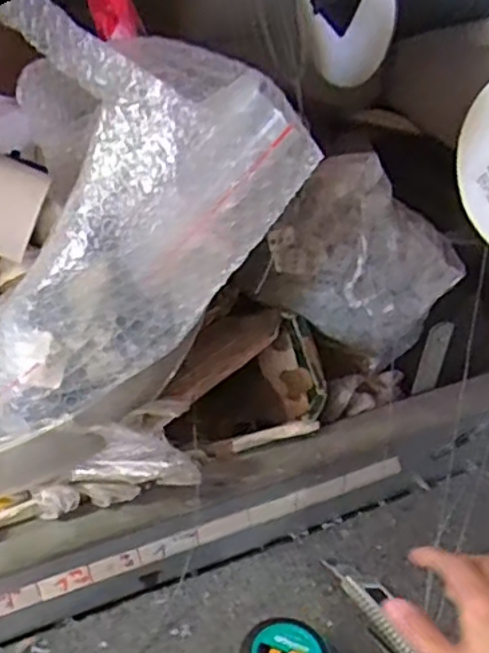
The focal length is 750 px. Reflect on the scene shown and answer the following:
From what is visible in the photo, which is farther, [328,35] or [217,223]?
[328,35]

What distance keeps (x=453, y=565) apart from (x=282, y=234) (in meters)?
0.27

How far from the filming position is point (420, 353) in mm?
667

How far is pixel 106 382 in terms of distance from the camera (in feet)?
1.56

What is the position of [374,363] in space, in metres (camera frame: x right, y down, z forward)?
(0.114, 0.034, 0.664)

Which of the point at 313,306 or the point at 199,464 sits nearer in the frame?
the point at 199,464

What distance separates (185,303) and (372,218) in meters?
0.19

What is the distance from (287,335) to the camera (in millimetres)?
643

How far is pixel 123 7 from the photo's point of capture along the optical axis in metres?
0.57

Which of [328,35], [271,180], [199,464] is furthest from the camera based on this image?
[328,35]

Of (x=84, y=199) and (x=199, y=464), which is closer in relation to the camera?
(x=84, y=199)

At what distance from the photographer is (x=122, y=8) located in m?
0.57

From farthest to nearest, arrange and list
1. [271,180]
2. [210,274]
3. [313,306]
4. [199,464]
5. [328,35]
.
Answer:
[328,35]
[313,306]
[199,464]
[210,274]
[271,180]

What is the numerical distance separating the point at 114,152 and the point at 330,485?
335 mm

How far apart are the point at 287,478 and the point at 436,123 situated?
1.854 ft

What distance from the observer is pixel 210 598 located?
56.4cm

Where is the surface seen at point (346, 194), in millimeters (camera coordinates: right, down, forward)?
(73, -93, 558)

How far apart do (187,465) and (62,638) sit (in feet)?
0.55

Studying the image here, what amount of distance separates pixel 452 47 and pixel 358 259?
434 millimetres

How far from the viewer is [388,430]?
1.980 feet

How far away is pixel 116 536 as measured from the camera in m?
0.52

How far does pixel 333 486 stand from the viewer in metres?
0.61

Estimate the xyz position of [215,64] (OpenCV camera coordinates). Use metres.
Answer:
(-0.018, -0.152, 0.459)
